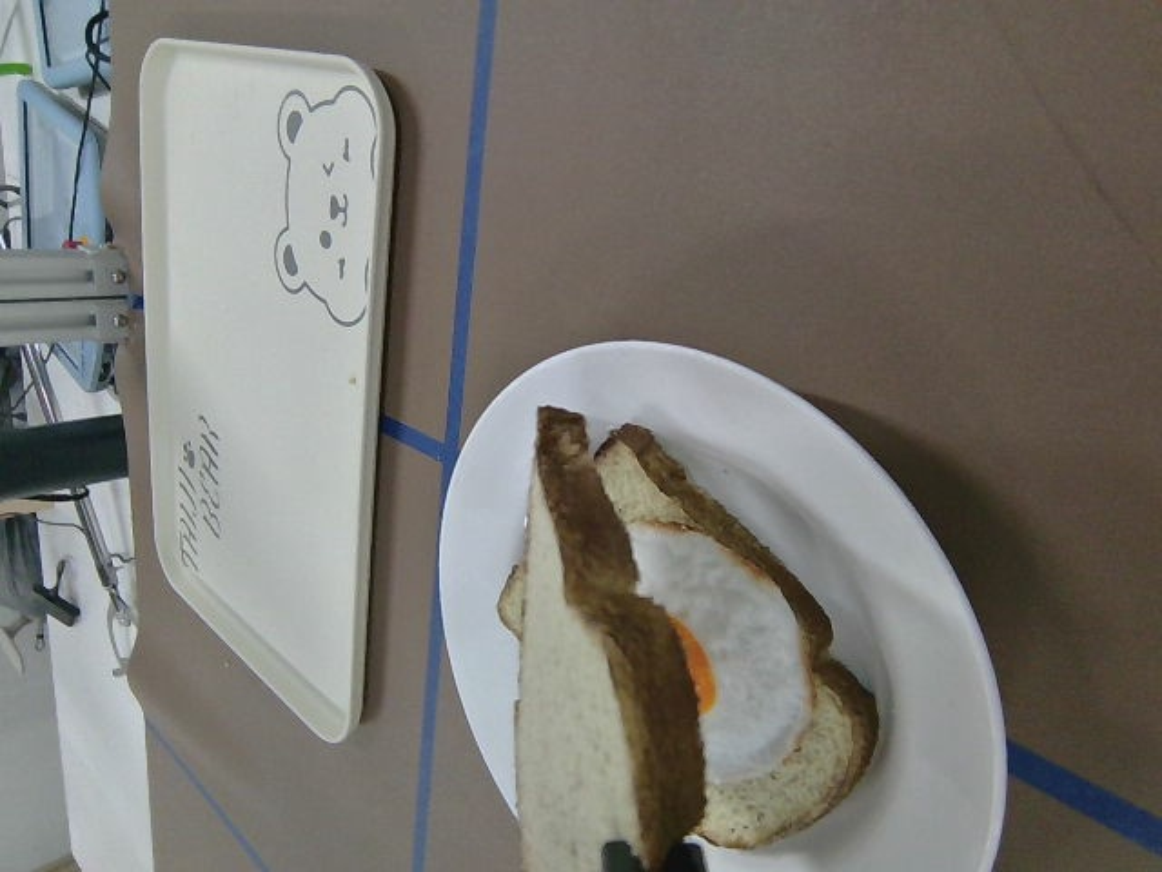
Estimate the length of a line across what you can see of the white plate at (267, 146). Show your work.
True span: about 38.1 cm
Opposite edges: (235, 649), (271, 50)
Apparent span = sqrt((271 - 235)^2 + (649 - 50)^2) = 600 px
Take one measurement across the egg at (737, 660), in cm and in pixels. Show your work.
True span: about 7.8 cm
Opposite edges: (689, 529), (775, 762)
Apparent span = sqrt((775 - 689)^2 + (762 - 529)^2) = 248 px
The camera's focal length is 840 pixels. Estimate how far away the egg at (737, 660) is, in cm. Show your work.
Depth = focal length * true span / apparent span = 840 * 7.8 / 248 = 26.4 cm
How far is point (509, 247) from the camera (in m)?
0.348
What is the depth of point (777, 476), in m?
0.251
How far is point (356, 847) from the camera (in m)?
0.523
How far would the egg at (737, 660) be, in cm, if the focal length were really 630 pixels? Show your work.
Depth = focal length * true span / apparent span = 630 * 7.8 / 248 = 19.8 cm
